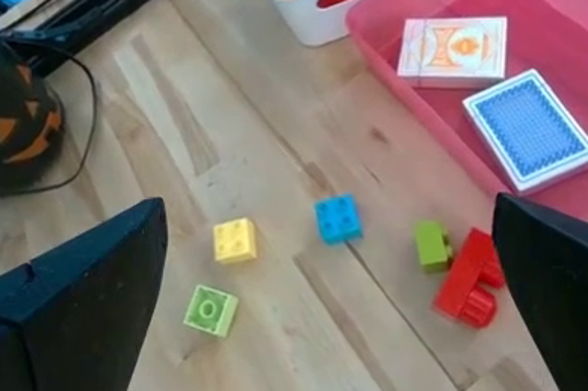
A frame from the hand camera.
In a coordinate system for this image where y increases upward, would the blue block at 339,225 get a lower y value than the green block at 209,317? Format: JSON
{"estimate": "no"}
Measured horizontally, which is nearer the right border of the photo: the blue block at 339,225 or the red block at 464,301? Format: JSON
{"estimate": "the red block"}
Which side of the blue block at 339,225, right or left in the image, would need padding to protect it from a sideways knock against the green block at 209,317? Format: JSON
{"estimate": "left"}
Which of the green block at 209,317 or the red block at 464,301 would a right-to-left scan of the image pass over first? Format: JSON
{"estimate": "the red block"}
